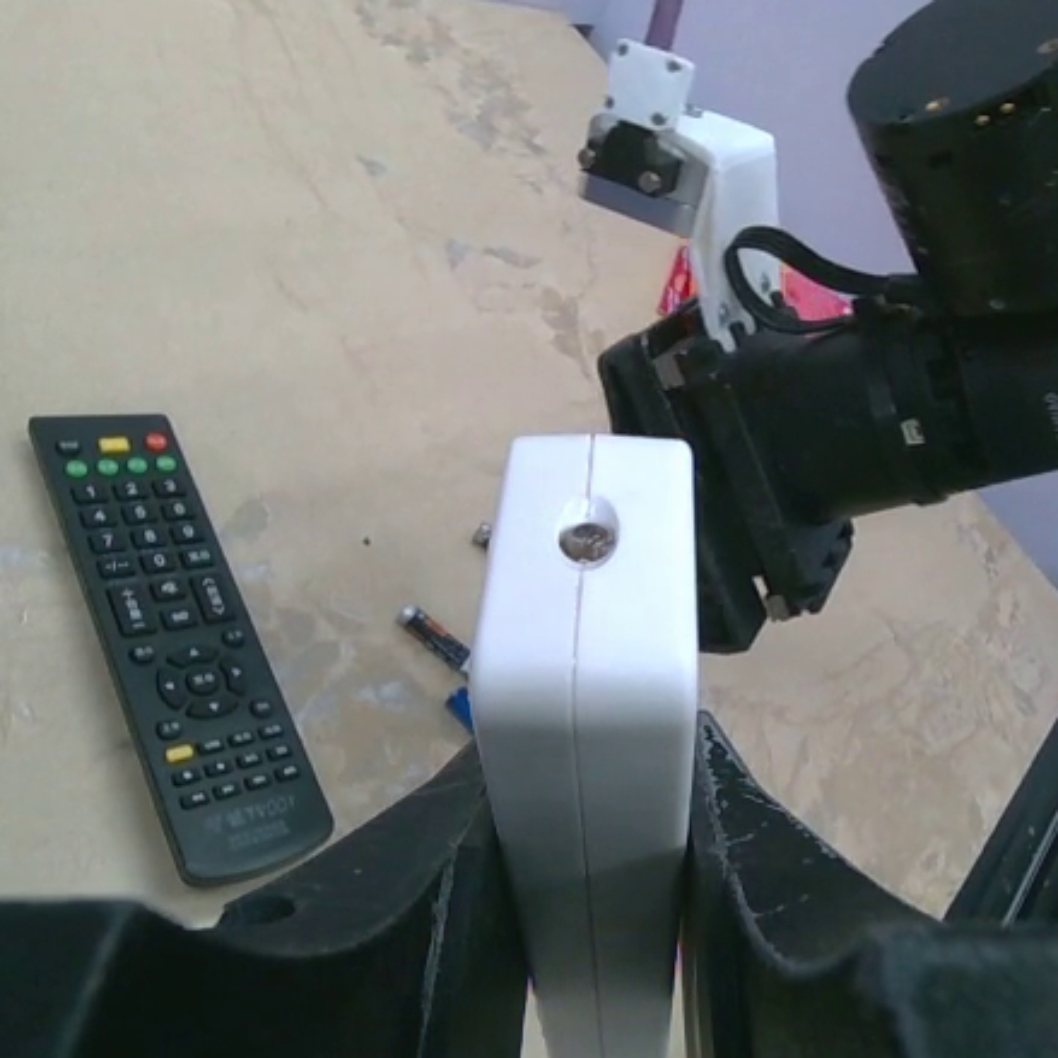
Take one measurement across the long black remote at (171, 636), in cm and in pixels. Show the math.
Physical span ≈ 4.7 cm
Opposite edges: (107, 659), (248, 610)
Apparent span = √((248 - 107)² + (659 - 610)²) = 149 px
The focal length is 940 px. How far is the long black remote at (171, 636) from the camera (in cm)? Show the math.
Distance = focal length · physical span / apparent span = 940 · 4.7 / 149 = 29.7 cm
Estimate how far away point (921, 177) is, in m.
0.195
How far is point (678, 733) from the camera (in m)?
0.080
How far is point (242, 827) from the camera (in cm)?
28.5
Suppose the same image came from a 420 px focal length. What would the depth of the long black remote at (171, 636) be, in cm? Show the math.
Distance = focal length · physical span / apparent span = 420 · 4.7 / 149 = 13.2 cm
